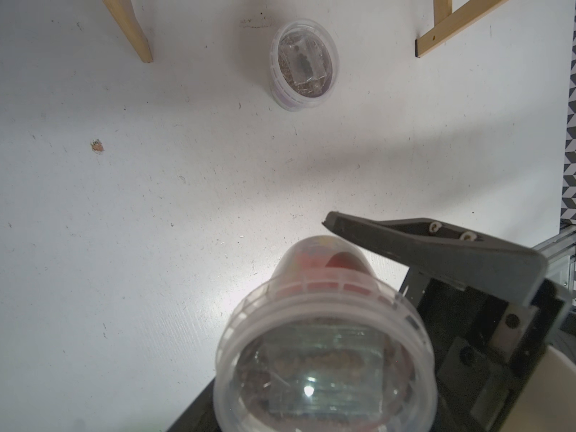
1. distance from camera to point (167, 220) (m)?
It's about 0.285 metres away.
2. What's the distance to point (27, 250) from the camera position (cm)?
Its depth is about 25.7 centimetres.
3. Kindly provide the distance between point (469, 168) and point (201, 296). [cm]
Looks like 46.5 centimetres.
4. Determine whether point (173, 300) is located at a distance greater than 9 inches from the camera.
Yes
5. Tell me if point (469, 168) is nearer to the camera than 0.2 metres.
No
